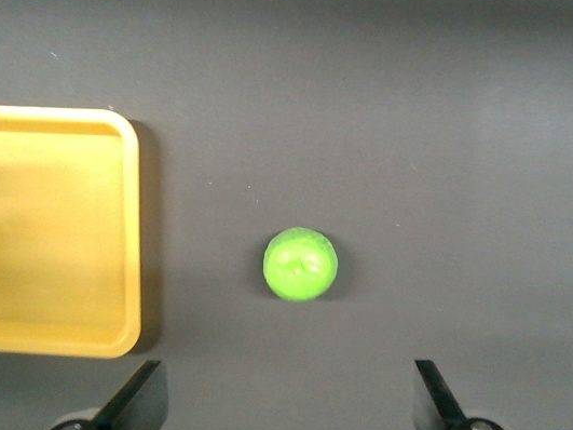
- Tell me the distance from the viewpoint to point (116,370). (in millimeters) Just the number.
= 491
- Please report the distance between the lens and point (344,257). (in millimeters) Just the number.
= 455
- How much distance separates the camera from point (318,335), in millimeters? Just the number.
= 466
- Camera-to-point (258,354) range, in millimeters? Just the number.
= 474
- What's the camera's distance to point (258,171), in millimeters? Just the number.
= 454
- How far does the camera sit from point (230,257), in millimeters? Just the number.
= 466
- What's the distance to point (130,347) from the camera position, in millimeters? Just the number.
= 455
